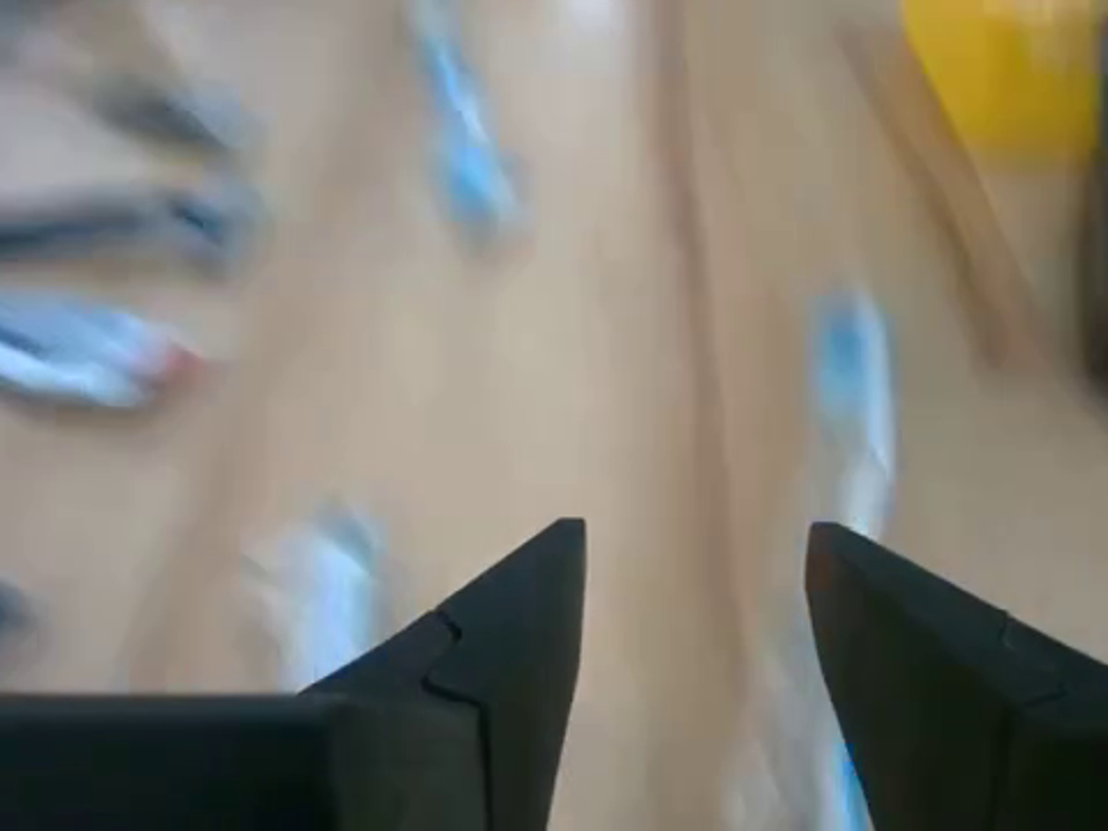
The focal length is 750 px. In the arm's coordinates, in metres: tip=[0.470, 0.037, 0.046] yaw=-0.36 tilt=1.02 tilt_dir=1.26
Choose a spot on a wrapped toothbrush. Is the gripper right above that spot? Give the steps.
Wrapped toothbrush: at (852, 416)
Where the gripper would land: (711, 679)
Offset right in the image ≈ 0.040 m
Offset up in the image ≈ 0.065 m
Image right, in the arm's axes = (cos(yaw), sin(yaw)) = (cos(-0.36), sin(-0.36)) = (0.936, -0.352)
Image up, in the arm's axes = (-sin(yaw), cos(yaw)) = (0.352, 0.936)
Move = offset right × image right + offset up × image up = 0.040 × (0.936, -0.352) + 0.065 × (0.352, 0.936) = (0.060, 0.047) m
Target = tip + move = (0.470, 0.037) + (0.060, 0.047) = (0.530, 0.084) m
Distance to move = √(0.060² + 0.047²) = 0.076 m
Lined up (within 0.02 m)? 0.076 ≥ 0.02, so no
